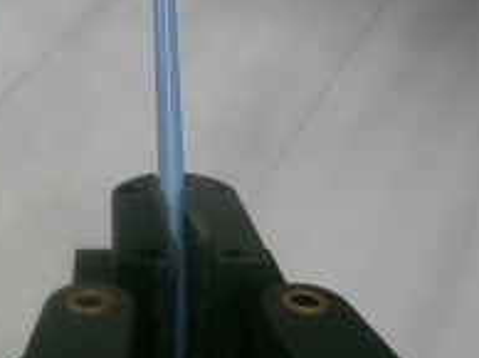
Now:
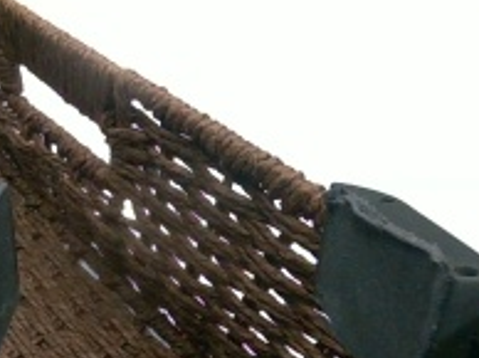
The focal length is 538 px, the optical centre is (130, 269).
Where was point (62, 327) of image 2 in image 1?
out of view
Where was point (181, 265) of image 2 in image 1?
out of view
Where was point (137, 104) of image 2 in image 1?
out of view
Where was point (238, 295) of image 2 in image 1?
out of view
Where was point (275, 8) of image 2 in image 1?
out of view
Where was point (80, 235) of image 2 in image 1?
out of view
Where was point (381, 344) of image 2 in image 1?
on the gripper
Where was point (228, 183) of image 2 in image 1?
out of view
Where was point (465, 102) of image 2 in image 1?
out of view
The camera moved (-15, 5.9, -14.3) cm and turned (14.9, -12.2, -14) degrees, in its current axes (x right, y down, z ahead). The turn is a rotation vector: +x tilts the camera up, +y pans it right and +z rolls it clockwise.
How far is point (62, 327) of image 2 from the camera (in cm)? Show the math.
Same point in image 1: out of view, so can't triangulate
Depth ~ 25.4 cm
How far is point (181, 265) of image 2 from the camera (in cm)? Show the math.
Same point in image 1: out of view, so can't triangulate
Depth ~ 21.1 cm
